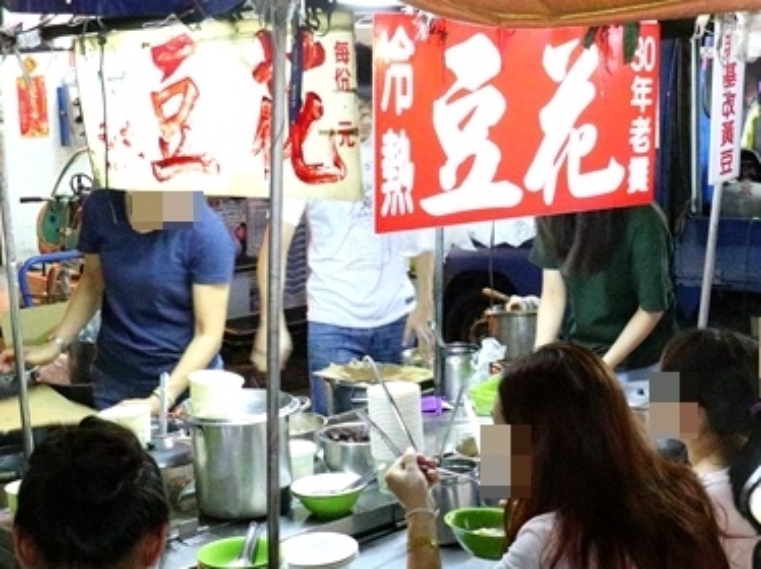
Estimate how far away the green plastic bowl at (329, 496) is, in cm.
401.6
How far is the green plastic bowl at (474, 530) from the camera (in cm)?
390.9
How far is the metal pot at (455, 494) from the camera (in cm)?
409.0
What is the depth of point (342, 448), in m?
4.227
